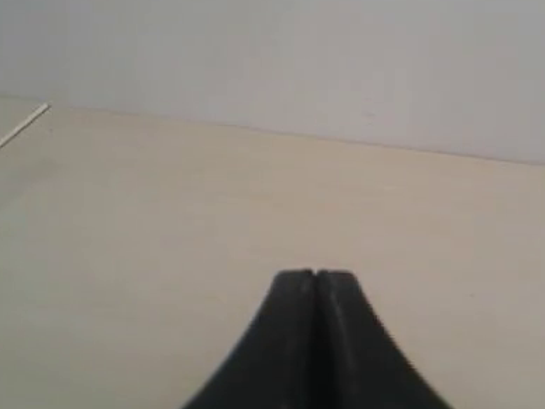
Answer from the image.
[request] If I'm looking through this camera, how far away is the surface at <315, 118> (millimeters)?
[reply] roughly 709mm
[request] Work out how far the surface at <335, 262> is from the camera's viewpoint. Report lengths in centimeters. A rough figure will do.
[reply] roughly 54cm
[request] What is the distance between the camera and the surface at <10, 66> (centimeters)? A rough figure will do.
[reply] roughly 74cm
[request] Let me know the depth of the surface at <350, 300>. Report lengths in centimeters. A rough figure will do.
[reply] roughly 11cm
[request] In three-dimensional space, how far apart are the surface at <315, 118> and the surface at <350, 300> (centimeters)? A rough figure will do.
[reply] roughly 61cm
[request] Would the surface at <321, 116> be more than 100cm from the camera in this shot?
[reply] nope
